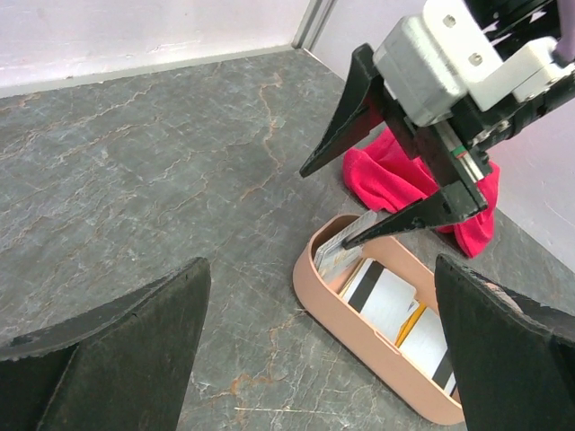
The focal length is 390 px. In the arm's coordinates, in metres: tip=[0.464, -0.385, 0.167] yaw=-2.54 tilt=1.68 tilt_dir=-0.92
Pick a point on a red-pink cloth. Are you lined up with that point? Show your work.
Red-pink cloth: pixel (390, 180)
Where the gripper would land if lowered vertically: (224, 404)
Error right in the picture ≈ 0.134 m
Error up in the picture ≈ 0.250 m
Picture right, in the arm's axes = (cos(yaw), sin(yaw)) = (cos(-2.54), sin(-2.54)) = (-0.824, -0.566)
Picture up, in the arm's axes = (-sin(yaw), cos(yaw)) = (0.566, -0.824)
Move = error right × picture right + error up × picture up = 0.134 × (-0.824, -0.566) + 0.250 × (0.566, -0.824) = (0.031, -0.282) m
Goal = tip + move = (0.464, -0.385) + (0.031, -0.282) = (0.495, -0.667) m
Distance to move = √(0.031² + (-0.282)²) = 0.284 m
Lined up (within 0.02 m)? 0.284 ≥ 0.02, so no
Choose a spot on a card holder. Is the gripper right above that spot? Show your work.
Card holder: pixel (437, 406)
Where the gripper would land if lowered vertically: (224, 404)
Error right in the picture ≈ 0.149 m
Error up in the picture ≈ 0.012 m
Picture right, in the arm's axes = (cos(yaw), sin(yaw)) = (cos(-2.54), sin(-2.54)) = (-0.824, -0.566)
Picture up, in the arm's axes = (-sin(yaw), cos(yaw)) = (0.566, -0.824)
Move = error right × picture right + error up × picture up = 0.149 × (-0.824, -0.566) + 0.012 × (0.566, -0.824) = (-0.116, -0.094) m
Goal = tip + move = (0.464, -0.385) + (-0.116, -0.094) = (0.348, -0.479) m
Distance to move = √((-0.116)² + (-0.094)²) = 0.149 m
Lined up (within 0.02 m)? 0.149 ≥ 0.02, so no
